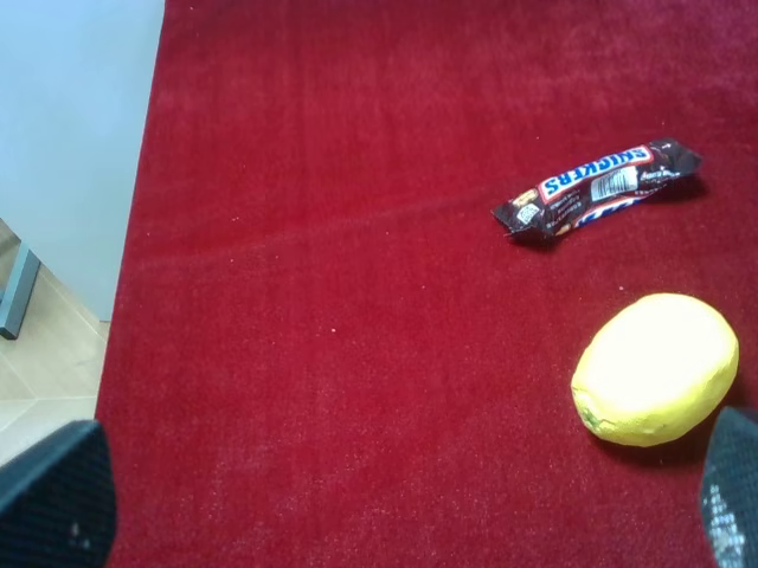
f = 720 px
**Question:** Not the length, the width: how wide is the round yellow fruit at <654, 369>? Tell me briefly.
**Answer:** In reality, the round yellow fruit at <654, 369> is 8.0 centimeters wide.

